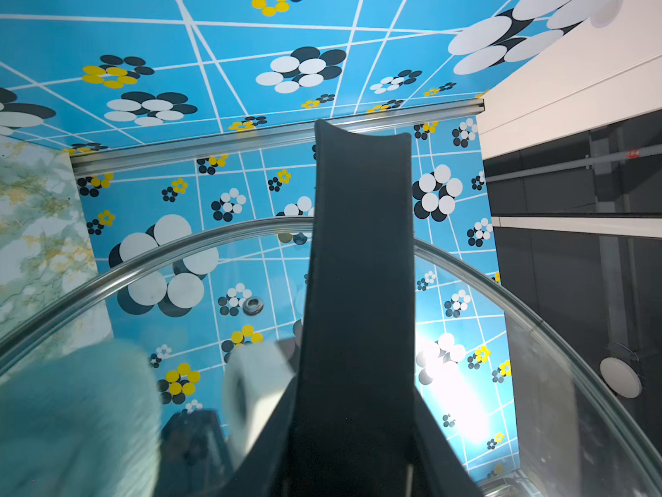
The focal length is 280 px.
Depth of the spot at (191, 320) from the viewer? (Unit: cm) 67.4 cm
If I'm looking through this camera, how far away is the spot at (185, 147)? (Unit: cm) 61.2 cm
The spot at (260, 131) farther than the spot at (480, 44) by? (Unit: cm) 19.8 cm
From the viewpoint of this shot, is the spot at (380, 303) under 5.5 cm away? No
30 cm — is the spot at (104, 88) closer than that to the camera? No
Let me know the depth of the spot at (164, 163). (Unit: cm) 63.3 cm
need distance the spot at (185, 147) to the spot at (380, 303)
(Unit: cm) 66.2 cm
